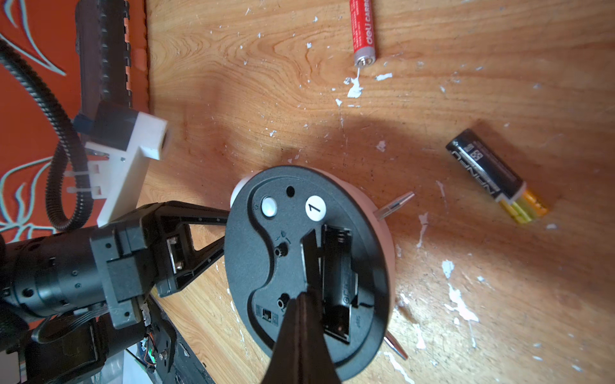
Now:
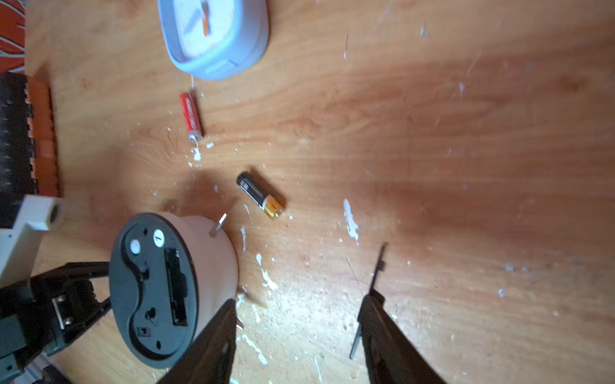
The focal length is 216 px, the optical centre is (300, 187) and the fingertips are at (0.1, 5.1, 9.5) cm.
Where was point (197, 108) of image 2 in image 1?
[373, 13]
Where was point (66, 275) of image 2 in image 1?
[179, 216]
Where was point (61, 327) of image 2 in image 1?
[173, 270]
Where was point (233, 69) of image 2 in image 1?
out of view
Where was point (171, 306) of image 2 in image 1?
[319, 304]
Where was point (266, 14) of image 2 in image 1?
out of view
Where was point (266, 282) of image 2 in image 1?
[454, 305]
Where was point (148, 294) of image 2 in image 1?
[283, 274]
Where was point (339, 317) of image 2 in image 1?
out of view
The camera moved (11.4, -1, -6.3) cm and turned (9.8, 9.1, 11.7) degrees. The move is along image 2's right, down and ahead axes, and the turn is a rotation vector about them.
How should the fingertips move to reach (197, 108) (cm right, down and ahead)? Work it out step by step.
Match in image 1: (373, 13)
Lens distortion: small
With the camera's turn undone = (373, 13) rotated by (-9.8, -9.1, -11.7) degrees = (303, 64)
Parallax in x = 303 − 197 = 106 px
Pixels from centre = 303 − 300 = 3 px
Depth = (focal length × move right − pixels from centre × move ahead) ÷ parallax = (216 × 11.4 − 3 × (-6.3)) ÷ 106 = (2462.4 − (-18.9)) ÷ 106 = 2481.3 ÷ 106 = 23.4 cm
Right of the camera ≈ -11.2 cm
Down from the camera ≈ -8.0 cm
Offset = (right, down, depth) − fingertips = (-11.2, -8.0, 23.4) − (0.1, 5.1, 9.5) = (-11.3, -13.1, 13.9) cm
Would the fingertips close on that exact spot? no
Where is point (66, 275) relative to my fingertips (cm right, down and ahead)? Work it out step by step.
Match in image 1: (179, 216)
Lens distortion: small
With the camera's turn undone = (179, 216) rotated by (-9.8, -9.1, -11.7) degrees = (135, 293)
Parallax in x = 135 − 66 = 69 px
Pixels from centre = 135 − 300 = -165 px
Depth = (focal length × move right − pixels from centre × move ahead) ÷ parallax = (216 × 11.4 − (-165) × (-6.3)) ÷ 69 = (2462.4 − 1039.5) ÷ 69 = 1422.9 ÷ 69 = 20.6 cm
Right of the camera ≈ -22.5 cm
Down from the camera ≈ 7.9 cm
Offset = (right, down, depth) − fingertips = (-22.5, 7.9, 20.6) − (0.1, 5.1, 9.5) = (-22.6, 2.8, 11.1) cm
Would the fingertips close on that exact spot? no
